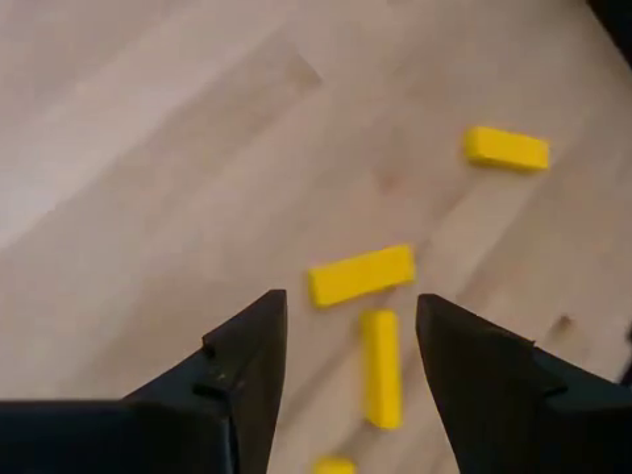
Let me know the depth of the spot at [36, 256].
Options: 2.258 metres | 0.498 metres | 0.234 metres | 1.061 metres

0.234 metres

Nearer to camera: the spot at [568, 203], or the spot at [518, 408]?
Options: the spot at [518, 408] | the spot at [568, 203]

the spot at [518, 408]

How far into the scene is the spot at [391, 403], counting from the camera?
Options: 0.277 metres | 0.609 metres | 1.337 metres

0.277 metres

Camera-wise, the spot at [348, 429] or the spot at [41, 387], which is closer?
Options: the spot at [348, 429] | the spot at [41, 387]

the spot at [41, 387]

